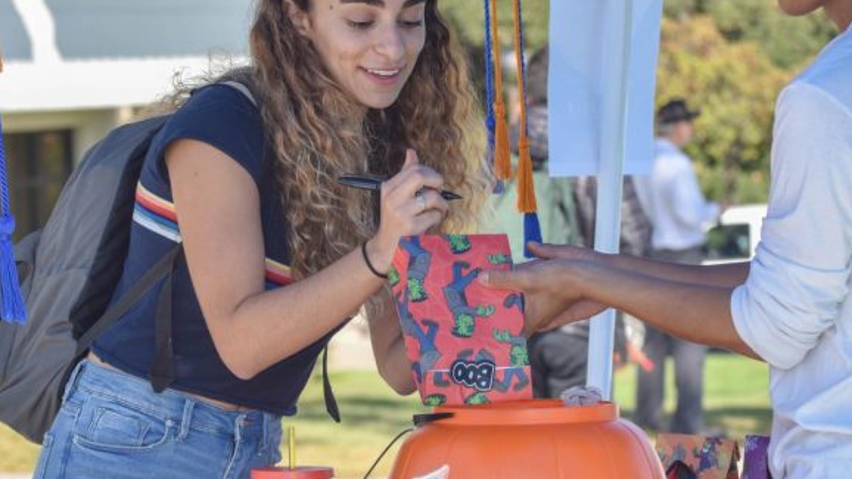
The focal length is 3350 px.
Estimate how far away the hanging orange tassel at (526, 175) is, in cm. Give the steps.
Edges: (522, 127), (529, 213)
True span ≈ 16.1 cm
Span in the image = √((529 − 522)² + (213 − 127)²) = 86 px
Distance from the camera = focal length × true span / span in the image = 3350 × 16.1 / 86 = 627.2 cm
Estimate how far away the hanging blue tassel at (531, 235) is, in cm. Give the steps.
Edges: (531, 211), (533, 257)
True span ≈ 7.9 cm
Span in the image = √((533 − 531)² + (257 − 211)²) = 46 px
Distance from the camera = focal length × true span / span in the image = 3350 × 7.9 / 46 = 575.3 cm
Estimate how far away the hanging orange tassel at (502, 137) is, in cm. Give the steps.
Edges: (496, 95), (503, 181)
True span ≈ 15.9 cm
Span in the image = √((503 − 496)² + (181 − 95)²) = 86 px
Distance from the camera = focal length × true span / span in the image = 3350 × 15.9 / 86 = 619.4 cm
